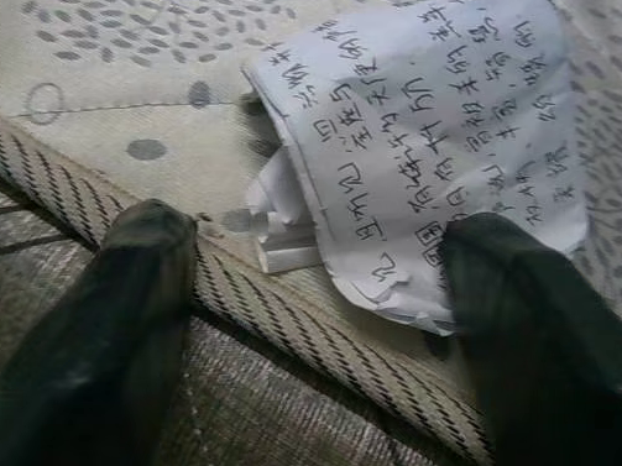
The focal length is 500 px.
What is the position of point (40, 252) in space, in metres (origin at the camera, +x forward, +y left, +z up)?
(0.090, 0.050, -0.004)

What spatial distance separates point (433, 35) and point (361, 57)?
1.7 cm

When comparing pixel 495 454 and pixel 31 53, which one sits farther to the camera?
pixel 31 53

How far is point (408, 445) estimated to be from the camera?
0.09 m

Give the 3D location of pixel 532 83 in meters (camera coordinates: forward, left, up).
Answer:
(0.113, -0.049, 0.033)

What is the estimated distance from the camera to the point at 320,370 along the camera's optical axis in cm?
9.2

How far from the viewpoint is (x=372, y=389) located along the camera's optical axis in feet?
0.30

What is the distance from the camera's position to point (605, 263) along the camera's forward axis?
0.12m

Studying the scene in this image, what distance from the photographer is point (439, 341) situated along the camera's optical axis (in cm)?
10.4

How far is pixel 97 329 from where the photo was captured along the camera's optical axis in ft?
0.20

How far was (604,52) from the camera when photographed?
0.526 ft

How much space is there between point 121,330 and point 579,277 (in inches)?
2.45

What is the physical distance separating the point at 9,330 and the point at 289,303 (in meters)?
0.05

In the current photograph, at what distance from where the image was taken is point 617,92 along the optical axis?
15.3 centimetres

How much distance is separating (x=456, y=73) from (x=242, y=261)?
5.9 centimetres

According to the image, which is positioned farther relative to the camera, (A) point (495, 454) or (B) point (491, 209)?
(B) point (491, 209)

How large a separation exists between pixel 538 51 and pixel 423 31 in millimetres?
26

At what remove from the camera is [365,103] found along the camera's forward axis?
98mm

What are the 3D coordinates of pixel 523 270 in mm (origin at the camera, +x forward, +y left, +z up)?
(76, -31, -5)

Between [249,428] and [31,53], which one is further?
[31,53]

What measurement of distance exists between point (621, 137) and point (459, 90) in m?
0.07
